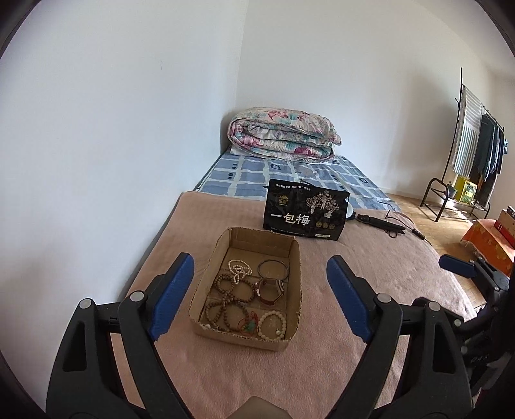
Does the black snack bag have a width larger than 0.2 m?
No.

Pick the nearer of the pink blanket at (195, 365) and the cardboard box at (253, 246).
The pink blanket.

What distance separates the black snack bag from the camera (m)?
0.539 m.

